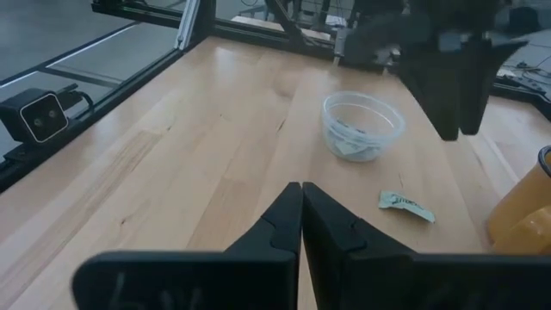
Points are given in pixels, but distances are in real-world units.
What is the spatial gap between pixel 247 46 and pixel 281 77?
15.0cm

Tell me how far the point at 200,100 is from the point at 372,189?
10.94 inches

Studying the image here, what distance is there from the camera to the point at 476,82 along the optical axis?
19.8 cm

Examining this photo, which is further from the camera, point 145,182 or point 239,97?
point 239,97

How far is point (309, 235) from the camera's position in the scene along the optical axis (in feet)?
0.294

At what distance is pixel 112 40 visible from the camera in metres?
2.602

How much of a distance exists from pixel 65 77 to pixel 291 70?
215.6 cm

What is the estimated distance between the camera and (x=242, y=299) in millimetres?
37

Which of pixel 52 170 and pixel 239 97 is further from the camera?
pixel 239 97

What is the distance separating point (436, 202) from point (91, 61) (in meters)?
2.645

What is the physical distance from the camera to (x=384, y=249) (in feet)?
0.193

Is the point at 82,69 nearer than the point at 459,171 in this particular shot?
No

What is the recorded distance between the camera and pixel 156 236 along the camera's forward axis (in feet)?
0.814

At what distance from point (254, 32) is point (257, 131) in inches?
14.10

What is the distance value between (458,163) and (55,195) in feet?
1.594

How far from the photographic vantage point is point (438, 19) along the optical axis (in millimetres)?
172

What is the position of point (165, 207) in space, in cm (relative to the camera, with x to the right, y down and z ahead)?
(-10.6, 5.0, 27.2)

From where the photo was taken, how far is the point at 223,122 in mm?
390

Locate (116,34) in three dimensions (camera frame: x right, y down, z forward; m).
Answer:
(-1.536, -1.172, 2.704)

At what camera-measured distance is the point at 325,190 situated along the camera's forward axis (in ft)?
1.041

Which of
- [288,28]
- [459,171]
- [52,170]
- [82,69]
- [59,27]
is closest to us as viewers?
[52,170]

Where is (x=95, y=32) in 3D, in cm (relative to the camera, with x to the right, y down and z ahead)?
(-172.7, -118.5, 267.3)

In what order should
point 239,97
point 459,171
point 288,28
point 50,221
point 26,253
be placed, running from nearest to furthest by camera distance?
point 26,253
point 50,221
point 459,171
point 239,97
point 288,28
